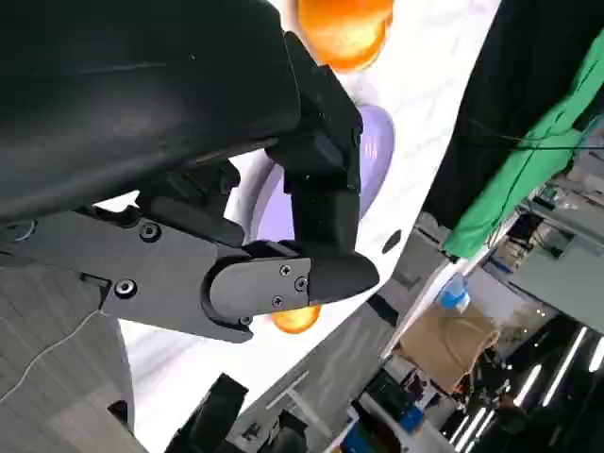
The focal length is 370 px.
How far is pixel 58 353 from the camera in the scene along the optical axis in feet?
3.960

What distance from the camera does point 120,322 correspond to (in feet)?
0.937

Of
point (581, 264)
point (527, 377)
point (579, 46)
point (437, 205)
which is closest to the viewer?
point (579, 46)

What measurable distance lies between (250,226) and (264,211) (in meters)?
0.026

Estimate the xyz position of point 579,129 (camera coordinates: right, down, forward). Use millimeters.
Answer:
(673, -244, 907)

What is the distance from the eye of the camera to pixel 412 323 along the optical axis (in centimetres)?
133.1

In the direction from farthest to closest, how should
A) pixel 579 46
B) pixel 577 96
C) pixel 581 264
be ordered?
pixel 581 264, pixel 577 96, pixel 579 46

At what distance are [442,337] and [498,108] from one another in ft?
2.890

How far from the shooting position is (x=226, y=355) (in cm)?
46.5

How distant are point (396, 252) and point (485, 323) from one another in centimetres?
74.6

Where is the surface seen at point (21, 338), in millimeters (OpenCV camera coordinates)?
(-846, 328, 1088)

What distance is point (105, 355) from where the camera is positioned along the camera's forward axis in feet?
4.512

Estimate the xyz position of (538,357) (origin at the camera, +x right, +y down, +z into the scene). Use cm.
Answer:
(275.8, 154.9, 438.5)

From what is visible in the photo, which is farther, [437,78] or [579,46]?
[579,46]

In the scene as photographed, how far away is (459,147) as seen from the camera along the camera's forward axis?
78.8 centimetres

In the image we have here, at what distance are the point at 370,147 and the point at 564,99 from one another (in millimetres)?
457

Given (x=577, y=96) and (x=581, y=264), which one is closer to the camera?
(x=577, y=96)

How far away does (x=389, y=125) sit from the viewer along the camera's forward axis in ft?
1.187

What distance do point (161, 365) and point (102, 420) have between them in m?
1.628

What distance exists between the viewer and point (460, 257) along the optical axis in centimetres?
91.5

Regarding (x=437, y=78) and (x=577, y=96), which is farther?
(x=577, y=96)

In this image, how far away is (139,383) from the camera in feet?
1.176

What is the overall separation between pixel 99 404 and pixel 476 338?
151.3 centimetres
